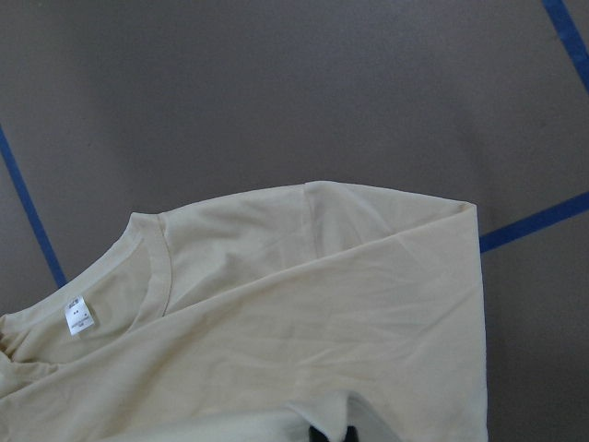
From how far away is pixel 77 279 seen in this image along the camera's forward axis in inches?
13.29

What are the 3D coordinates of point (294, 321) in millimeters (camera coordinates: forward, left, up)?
(293, 0, -69)

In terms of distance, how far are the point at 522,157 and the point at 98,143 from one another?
0.987ft

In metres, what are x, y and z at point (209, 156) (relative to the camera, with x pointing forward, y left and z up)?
(0.308, 0.061, 0.047)

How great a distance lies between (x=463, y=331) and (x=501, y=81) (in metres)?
0.158

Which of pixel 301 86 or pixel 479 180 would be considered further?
pixel 301 86

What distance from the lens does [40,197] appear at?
34.6 cm

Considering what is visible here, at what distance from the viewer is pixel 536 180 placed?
0.258 metres

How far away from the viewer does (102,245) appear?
1.095 feet

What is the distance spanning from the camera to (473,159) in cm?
26.7

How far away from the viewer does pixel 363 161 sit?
0.282 metres

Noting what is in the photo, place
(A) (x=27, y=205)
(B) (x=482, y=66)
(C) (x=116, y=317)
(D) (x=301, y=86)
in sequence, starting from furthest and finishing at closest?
(A) (x=27, y=205) > (C) (x=116, y=317) > (D) (x=301, y=86) > (B) (x=482, y=66)

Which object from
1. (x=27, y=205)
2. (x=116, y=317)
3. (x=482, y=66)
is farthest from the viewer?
(x=27, y=205)

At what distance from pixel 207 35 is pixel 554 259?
0.274m

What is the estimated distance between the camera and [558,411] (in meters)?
0.261

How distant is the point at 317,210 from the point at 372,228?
3.8 centimetres

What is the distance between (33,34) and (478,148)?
35.0 centimetres

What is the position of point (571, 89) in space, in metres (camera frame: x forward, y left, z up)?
(0.252, -0.165, 0.078)

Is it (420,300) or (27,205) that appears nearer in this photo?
(420,300)

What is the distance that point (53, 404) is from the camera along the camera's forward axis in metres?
0.347

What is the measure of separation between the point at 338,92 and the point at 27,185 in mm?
262

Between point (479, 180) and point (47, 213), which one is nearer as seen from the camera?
point (479, 180)

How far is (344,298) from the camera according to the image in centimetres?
28.5
